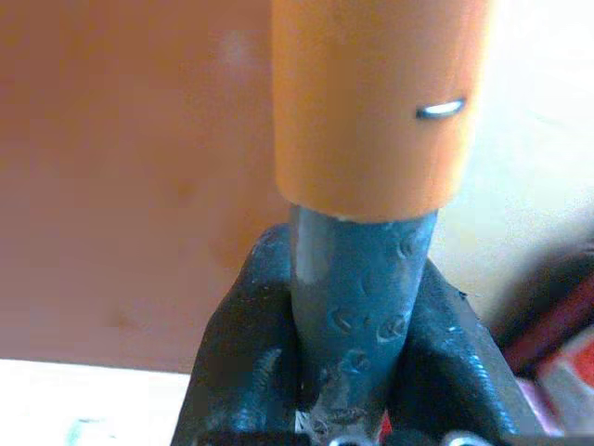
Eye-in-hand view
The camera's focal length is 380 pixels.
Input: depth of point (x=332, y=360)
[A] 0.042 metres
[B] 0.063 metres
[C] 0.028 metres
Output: [B]
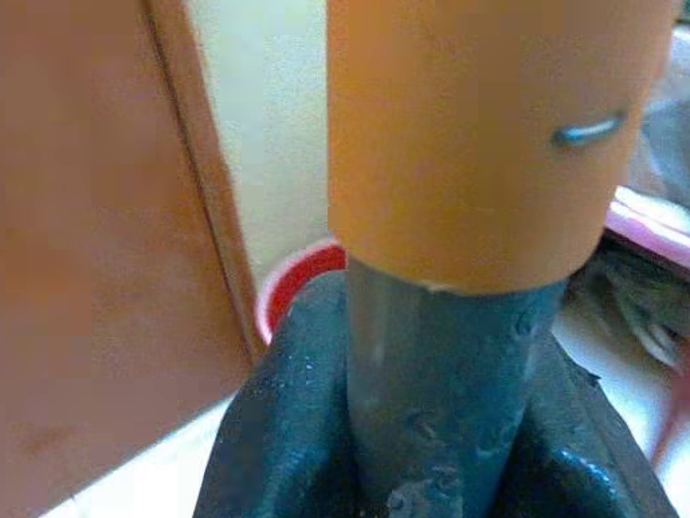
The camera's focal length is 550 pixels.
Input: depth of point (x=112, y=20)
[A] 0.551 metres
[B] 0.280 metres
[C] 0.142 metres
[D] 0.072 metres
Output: [A]
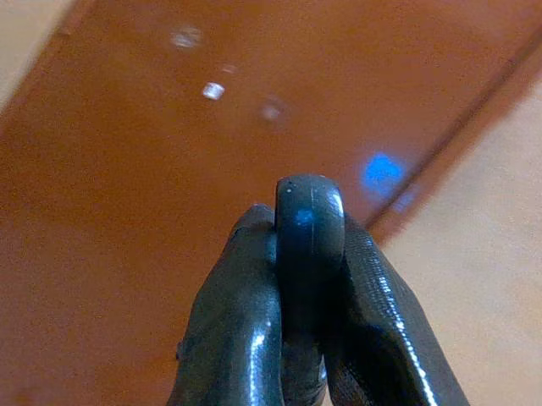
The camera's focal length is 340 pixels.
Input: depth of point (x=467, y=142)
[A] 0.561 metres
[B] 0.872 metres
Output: [A]
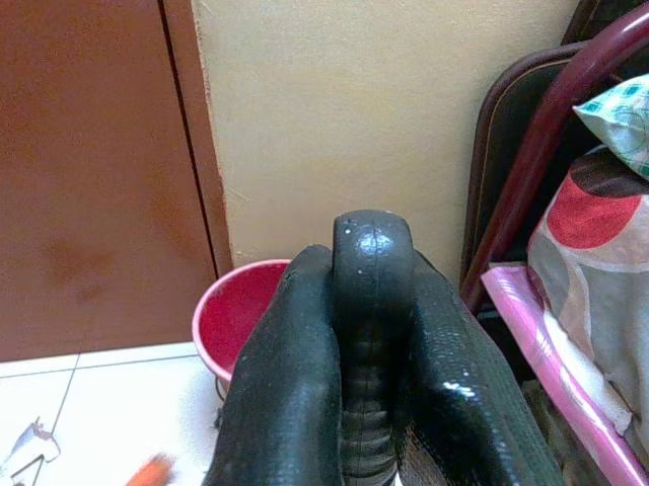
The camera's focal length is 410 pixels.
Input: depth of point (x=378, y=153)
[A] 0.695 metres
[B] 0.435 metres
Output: [A]
